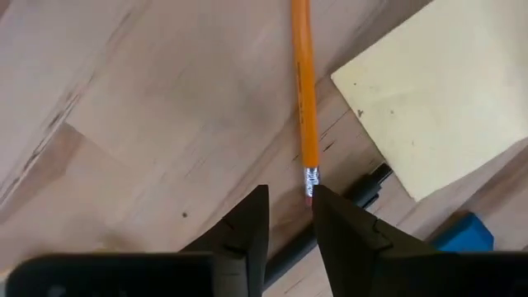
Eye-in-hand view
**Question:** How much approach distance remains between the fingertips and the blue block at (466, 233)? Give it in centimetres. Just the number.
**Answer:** 1.5

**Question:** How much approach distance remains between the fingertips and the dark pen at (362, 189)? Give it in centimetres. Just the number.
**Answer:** 1.8

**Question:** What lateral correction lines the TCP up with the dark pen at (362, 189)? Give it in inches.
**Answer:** right 1.4

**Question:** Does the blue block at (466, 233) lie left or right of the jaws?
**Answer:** right

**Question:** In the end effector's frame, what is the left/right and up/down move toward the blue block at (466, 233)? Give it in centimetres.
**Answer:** right 9.0 / down 3.2

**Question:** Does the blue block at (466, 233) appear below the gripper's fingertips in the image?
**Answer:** yes

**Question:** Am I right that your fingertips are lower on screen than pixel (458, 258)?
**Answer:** no

